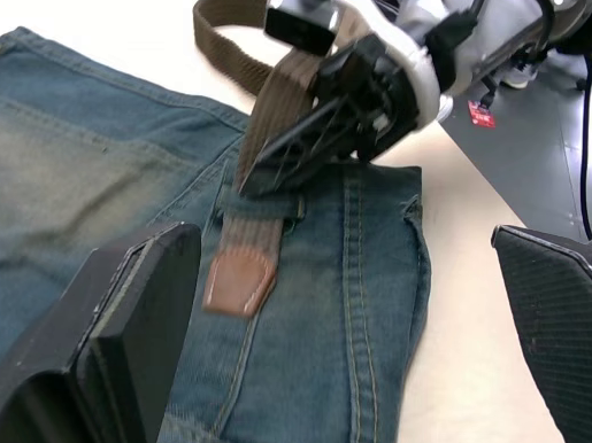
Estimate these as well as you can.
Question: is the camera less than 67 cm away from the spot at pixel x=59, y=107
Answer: Yes.

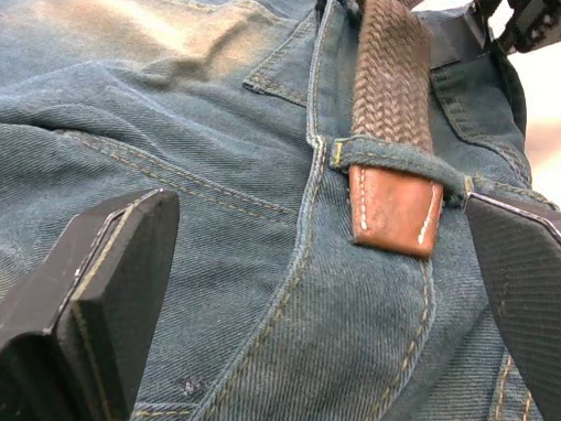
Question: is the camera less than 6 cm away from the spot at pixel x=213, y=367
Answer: No.

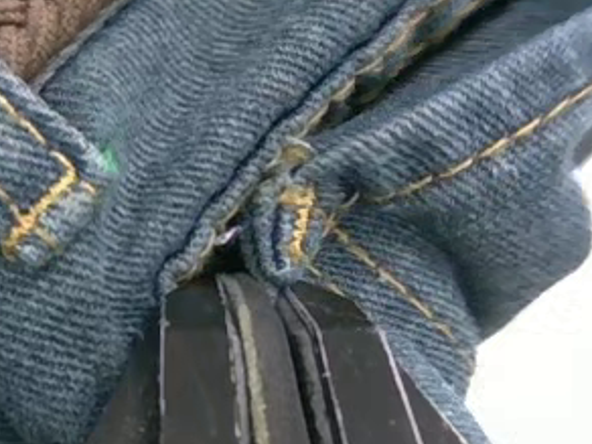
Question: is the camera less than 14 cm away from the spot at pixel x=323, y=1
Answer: Yes.

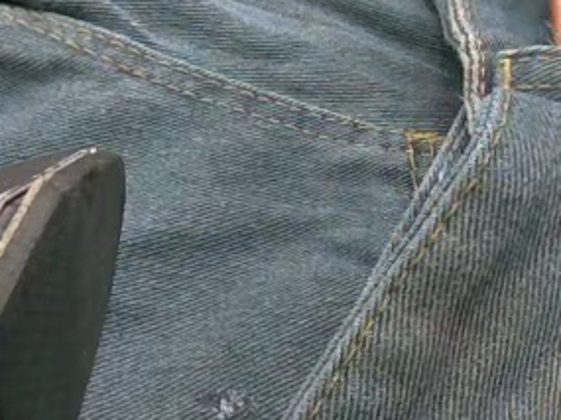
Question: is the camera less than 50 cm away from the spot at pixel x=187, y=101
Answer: Yes.

